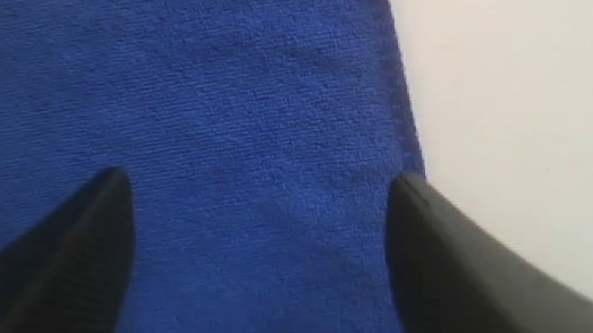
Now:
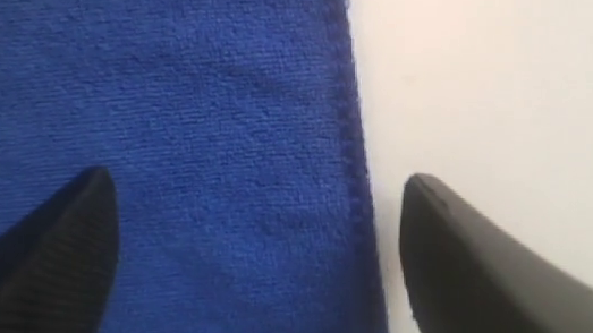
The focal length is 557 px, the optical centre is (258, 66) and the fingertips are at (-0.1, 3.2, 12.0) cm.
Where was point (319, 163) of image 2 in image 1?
[373, 125]
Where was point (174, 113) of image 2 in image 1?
[249, 91]
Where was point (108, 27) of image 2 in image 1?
[191, 24]
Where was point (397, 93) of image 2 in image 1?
[437, 61]
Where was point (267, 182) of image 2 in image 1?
[330, 144]
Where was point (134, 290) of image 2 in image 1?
[228, 240]
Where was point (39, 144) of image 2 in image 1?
[144, 123]
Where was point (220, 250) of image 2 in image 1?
[296, 203]
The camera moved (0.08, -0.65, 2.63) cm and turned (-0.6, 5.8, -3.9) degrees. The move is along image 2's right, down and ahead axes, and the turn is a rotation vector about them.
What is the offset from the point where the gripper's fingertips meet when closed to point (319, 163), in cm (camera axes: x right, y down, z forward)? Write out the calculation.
Same point in image 1: (373, 125)
Lens distortion: small
Corrected for the turn = (373, 125) rotated by (0.6, -5.8, 3.9) degrees = (311, 124)
Shift in y = 124 - 163 = -39 px
Pixels from centre = 124 - 66 = 58 px
Depth = (focal length * move down - pixels from centre * move ahead) / shift = (557 * (-0.65) - 58 * 2.63) / (-39) = (-362.05 - 152.54) / (-39) = -514.59 / (-39) = 13.2 cm
Right of the camera = (x - centre x) * depth / focal length = (319 - 258) * 13.2 / 557 = 1.4 cm
Down from the camera = (y - centre y) * depth / focal length = (163 - 66) * 13.2 / 557 = 2.3 cm
Offset = (right, down, depth) - fingertips = (1.4, 2.3, 13.2) - (-0.1, 3.2, 12.0) = (1.5, -0.9, 1.2) cm
Between the fingers? maybe
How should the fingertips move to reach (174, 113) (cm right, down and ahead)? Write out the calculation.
Same point in image 1: (249, 91)
Lens distortion: small
Corrected for the turn = (249, 91) rotated by (0.6, -5.8, 3.9) degrees = (191, 83)
Shift in y = 83 - 113 = -30 px
Pixels from centre = 83 - 66 = 17 px
Depth = (focal length * move down - pixels from centre * move ahead) / shift = (557 * (-0.65) - 17 * 2.63) / (-30) = (-362.05 - 44.71) / (-30) = -406.76 / (-30) = 13.6 cm
Right of the camera = (x - centre x) * depth / focal length = (174 - 258) * 13.6 / 557 = -2.1 cm
Down from the camera = (y - centre y) * depth / focal length = (113 - 66) * 13.6 / 557 = 1.1 cm
Offset = (right, down, depth) - fingertips = (-2.1, 1.1, 13.6) - (-0.1, 3.2, 12.0) = (-2.0, -2.1, 1.6) cm
Between the fingers? no
